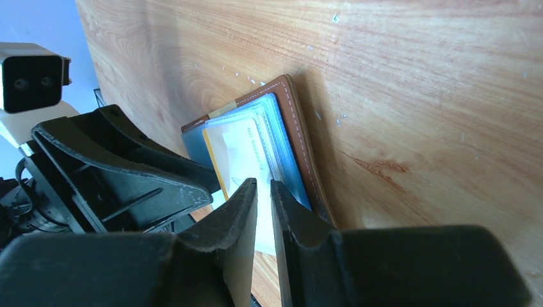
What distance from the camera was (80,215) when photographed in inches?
7.52

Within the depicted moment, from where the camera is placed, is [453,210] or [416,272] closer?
[416,272]

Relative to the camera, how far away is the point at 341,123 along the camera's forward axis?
11.6 centimetres

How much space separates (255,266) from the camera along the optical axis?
23.5cm

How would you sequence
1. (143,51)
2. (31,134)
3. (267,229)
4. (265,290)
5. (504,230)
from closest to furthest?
1. (504,230)
2. (267,229)
3. (31,134)
4. (265,290)
5. (143,51)

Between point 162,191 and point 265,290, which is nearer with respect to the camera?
point 162,191

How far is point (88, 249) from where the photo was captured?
0.108 feet

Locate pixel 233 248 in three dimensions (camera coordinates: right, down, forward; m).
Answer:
(-0.009, 0.024, 0.067)

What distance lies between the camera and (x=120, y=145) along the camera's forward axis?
8.46 inches

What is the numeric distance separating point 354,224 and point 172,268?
109 millimetres

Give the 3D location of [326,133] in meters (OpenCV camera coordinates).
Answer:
(0.026, -0.008, 0.124)

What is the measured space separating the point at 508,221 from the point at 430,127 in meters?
0.035

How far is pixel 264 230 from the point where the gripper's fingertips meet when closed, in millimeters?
37

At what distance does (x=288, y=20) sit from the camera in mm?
119

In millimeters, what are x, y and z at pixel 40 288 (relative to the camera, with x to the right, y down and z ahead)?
(-25, 15, 30)

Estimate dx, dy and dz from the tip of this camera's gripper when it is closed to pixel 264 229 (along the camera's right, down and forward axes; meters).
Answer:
(0.003, 0.030, 0.020)

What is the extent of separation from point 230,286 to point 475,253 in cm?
5.0

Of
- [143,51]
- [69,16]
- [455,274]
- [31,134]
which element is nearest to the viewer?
[455,274]

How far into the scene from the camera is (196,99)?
0.218 metres

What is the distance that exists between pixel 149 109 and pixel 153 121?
1.6 centimetres

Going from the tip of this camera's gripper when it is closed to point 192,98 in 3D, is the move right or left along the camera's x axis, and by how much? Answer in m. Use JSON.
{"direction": "left", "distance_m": 0.057}

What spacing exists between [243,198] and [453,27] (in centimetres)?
8.7

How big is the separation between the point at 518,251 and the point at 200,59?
0.625ft

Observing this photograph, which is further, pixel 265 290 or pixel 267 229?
pixel 265 290

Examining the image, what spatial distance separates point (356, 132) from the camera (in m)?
0.111

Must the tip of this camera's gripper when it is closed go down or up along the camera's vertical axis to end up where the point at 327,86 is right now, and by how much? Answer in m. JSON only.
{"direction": "up", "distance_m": 0.046}

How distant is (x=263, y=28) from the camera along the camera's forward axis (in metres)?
0.134
